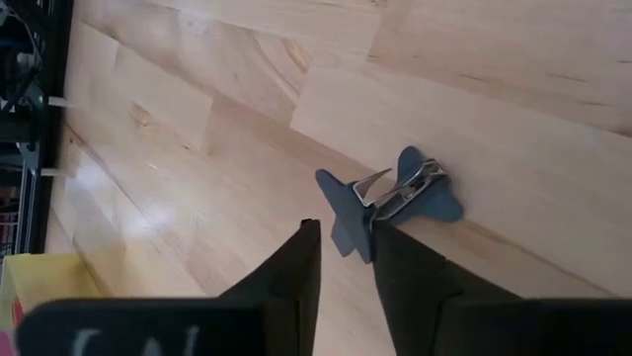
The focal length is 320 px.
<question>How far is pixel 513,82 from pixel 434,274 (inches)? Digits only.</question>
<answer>3.5</answer>
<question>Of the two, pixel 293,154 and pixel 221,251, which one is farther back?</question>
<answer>pixel 221,251</answer>
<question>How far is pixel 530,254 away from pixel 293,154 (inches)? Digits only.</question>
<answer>4.8</answer>
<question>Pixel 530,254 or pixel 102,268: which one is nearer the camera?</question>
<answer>pixel 530,254</answer>
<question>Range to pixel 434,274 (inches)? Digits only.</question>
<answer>2.6</answer>
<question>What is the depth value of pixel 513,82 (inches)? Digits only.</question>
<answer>4.6</answer>
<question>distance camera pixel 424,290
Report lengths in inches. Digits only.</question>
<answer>2.5</answer>
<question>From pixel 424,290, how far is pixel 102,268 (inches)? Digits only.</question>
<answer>16.3</answer>
